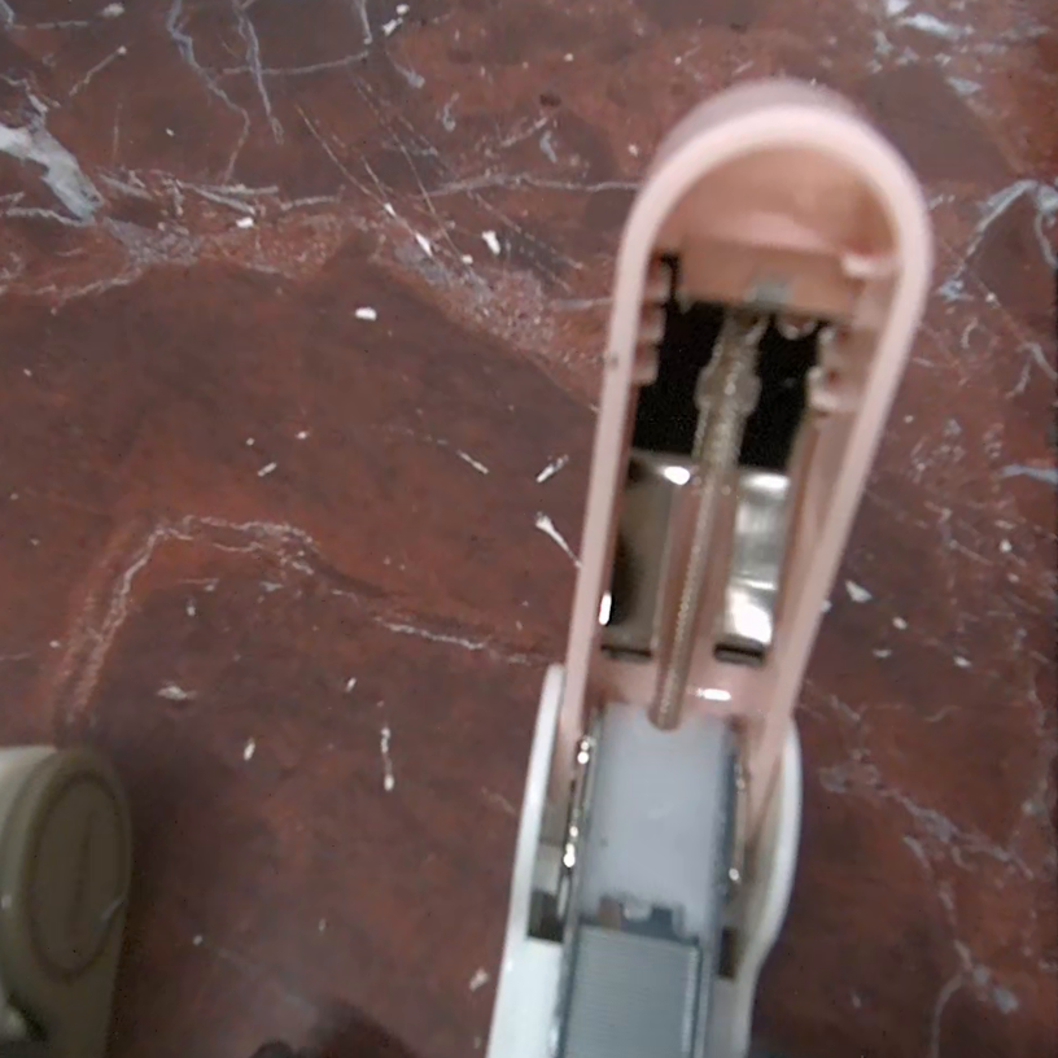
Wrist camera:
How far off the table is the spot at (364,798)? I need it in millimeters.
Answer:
0 mm
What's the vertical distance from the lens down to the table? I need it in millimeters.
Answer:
113 mm
